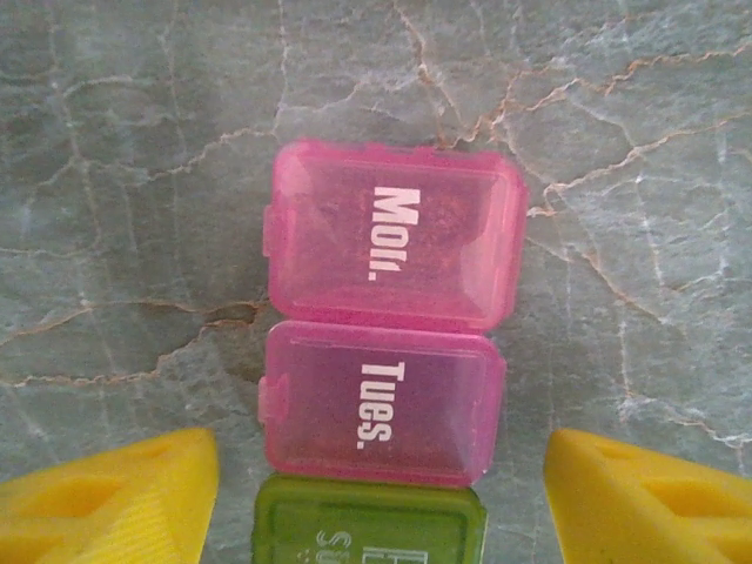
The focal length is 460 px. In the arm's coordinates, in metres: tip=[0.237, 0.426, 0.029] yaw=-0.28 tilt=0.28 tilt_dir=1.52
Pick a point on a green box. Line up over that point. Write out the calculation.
Green box: pixel (370, 522)
Where the gripper would land: (382, 450)
Offset right in the image ≈ -0.001 m
Offset up in the image ≈ -0.010 m
Image right, in the arm's axes = (cos(yaw), sin(yaw)) = (cos(-0.28), sin(-0.28)) = (0.961, -0.276)
Image up, in the arm's axes = (-sin(yaw), cos(yaw)) = (0.276, 0.961)
Move = offset right × image right + offset up × image up = -0.001 × (0.961, -0.276) + (-0.010) × (0.276, 0.961) = (-0.004, -0.009) m
New position = tip + move = (0.237, 0.426) + (-0.004, -0.009) = (0.233, 0.417) m
Distance to move = √((-0.004)² + (-0.009)²) = 0.010 m
Lined up before moving (within 0.02 m)? 0.010 < 0.02, so yes
